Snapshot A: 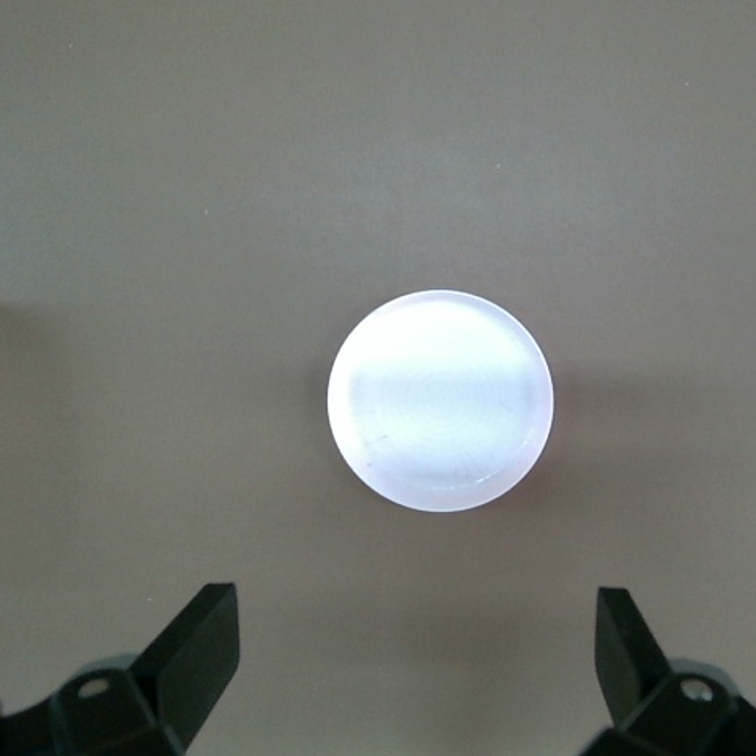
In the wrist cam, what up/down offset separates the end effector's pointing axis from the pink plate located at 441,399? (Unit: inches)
0.1 inches up
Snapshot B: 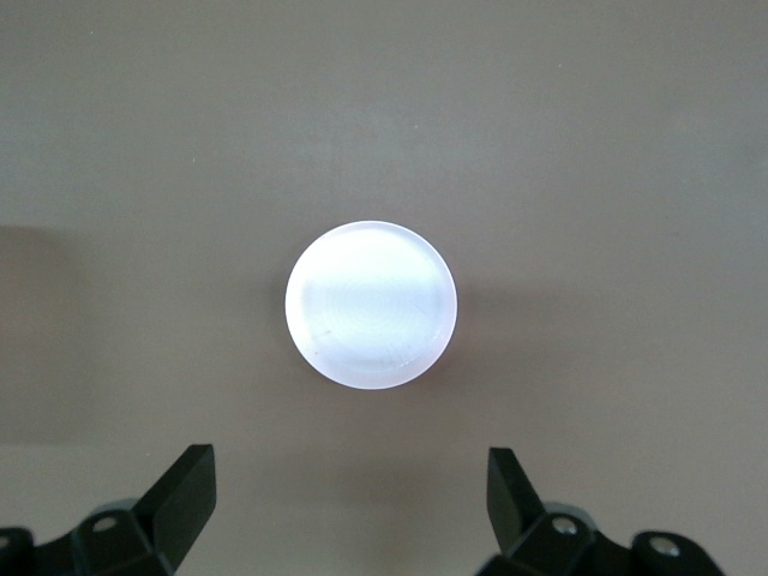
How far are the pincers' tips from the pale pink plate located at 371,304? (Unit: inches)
14.1 inches
